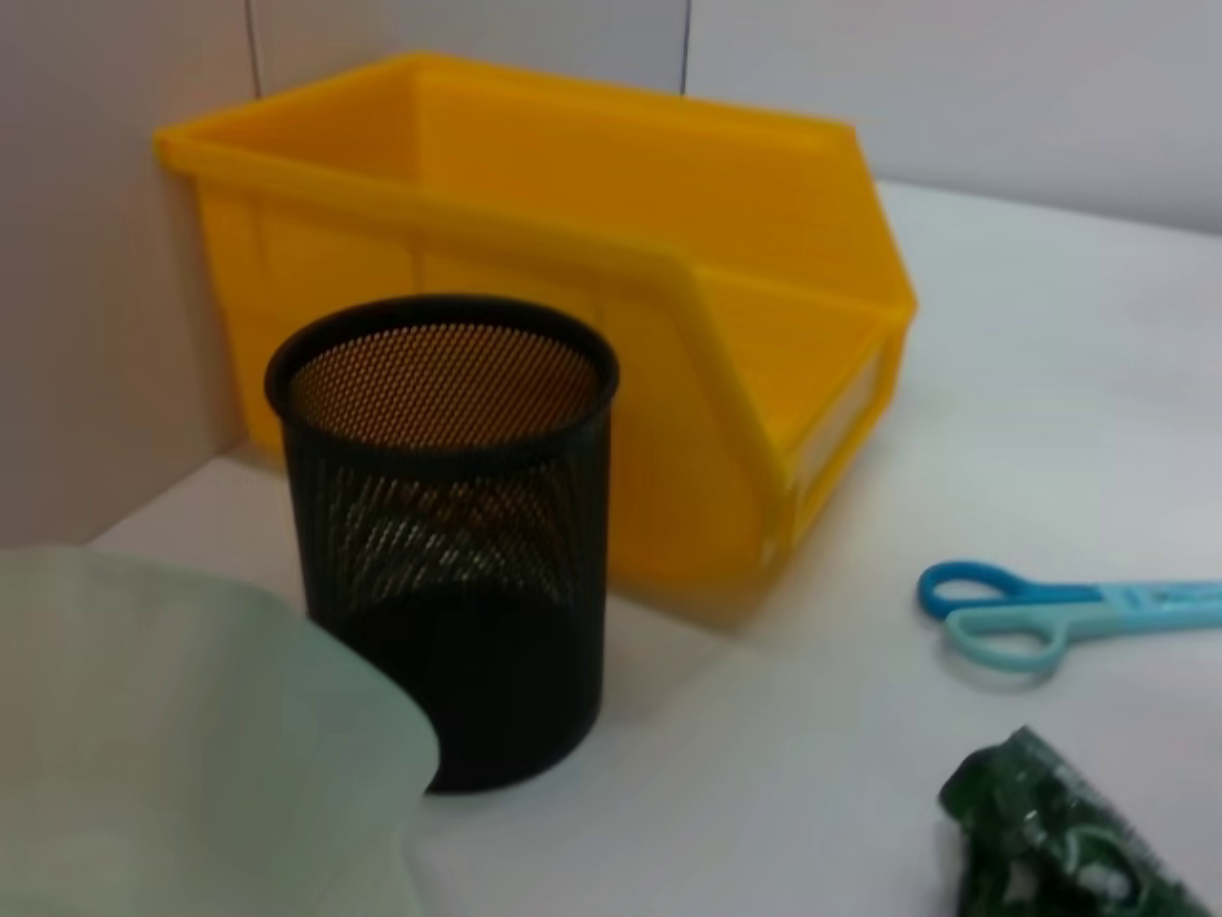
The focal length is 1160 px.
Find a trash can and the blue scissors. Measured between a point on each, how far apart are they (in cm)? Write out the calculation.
Trash can: at (447, 419), depth ≈ 32.1 cm
Blue scissors: at (1058, 612), depth ≈ 35.3 cm
Difference in the image plane ≈ 18.9 cm
Depth difference = 35.3 − 32.1 = 3.2 cm
Straight-line distance = √(difference in the image plane² + depth difference²) = √(18.9² + 3.2²) = 19.2 cm
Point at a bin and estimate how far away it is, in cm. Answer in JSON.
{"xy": [711, 234], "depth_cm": 43.8}
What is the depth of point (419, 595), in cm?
27.0
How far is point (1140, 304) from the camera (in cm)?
57.8
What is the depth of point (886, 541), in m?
0.399
